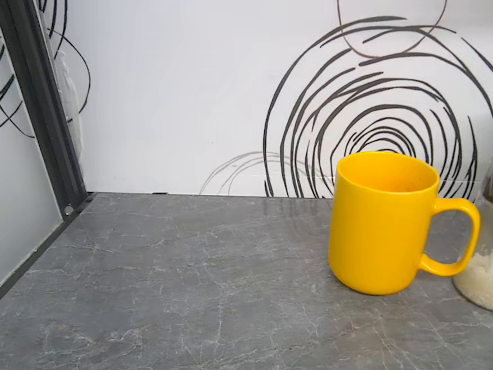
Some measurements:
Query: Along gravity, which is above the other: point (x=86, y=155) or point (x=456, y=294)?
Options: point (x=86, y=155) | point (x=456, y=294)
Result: point (x=86, y=155)
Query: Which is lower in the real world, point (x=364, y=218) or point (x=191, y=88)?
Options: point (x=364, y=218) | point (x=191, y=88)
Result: point (x=364, y=218)
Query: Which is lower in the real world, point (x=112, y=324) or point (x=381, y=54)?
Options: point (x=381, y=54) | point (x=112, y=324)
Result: point (x=112, y=324)
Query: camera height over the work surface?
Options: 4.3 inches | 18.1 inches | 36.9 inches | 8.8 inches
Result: 8.8 inches
